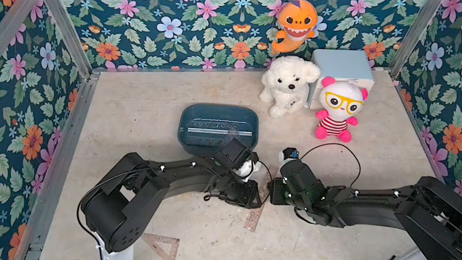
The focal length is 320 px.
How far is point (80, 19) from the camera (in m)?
1.092
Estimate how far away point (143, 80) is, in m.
1.217
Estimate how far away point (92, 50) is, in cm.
120.1
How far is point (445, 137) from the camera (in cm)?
99.6
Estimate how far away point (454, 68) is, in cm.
95.1
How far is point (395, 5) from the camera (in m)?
1.053
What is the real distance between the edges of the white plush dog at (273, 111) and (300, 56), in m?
0.209
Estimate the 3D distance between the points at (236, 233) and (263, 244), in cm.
7.5
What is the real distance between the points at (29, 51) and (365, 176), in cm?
105.6
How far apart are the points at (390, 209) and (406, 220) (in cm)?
4.4
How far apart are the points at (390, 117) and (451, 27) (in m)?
0.329
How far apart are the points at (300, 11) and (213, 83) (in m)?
0.407
